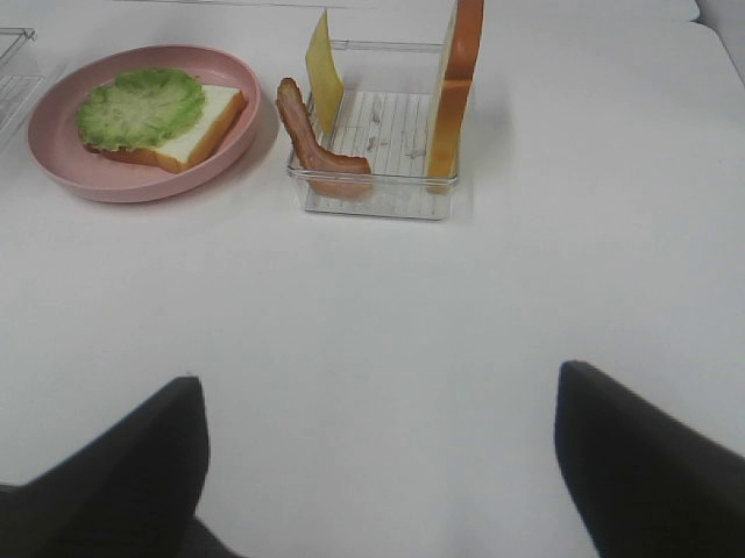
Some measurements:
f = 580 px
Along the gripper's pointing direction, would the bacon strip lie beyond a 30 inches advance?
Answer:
no
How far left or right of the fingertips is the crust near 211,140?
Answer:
left by 5.2 inches
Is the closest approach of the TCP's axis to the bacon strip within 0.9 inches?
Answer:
no
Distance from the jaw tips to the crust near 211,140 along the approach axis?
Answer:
16.3 inches
